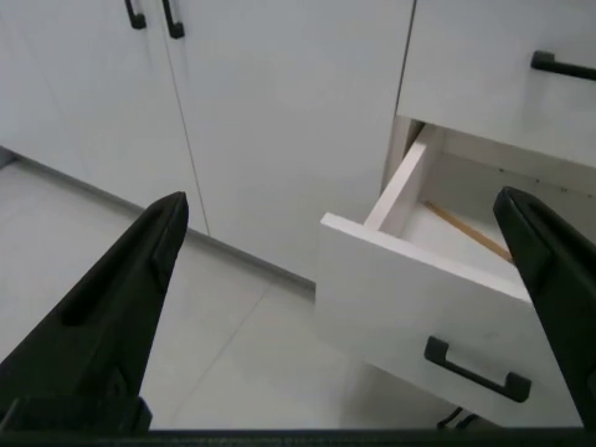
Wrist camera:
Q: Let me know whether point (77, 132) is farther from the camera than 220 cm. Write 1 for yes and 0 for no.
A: 0
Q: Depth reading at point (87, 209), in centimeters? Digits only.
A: 110.6
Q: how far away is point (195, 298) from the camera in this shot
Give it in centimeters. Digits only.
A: 92.2
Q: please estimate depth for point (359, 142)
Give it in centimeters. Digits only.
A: 58.6
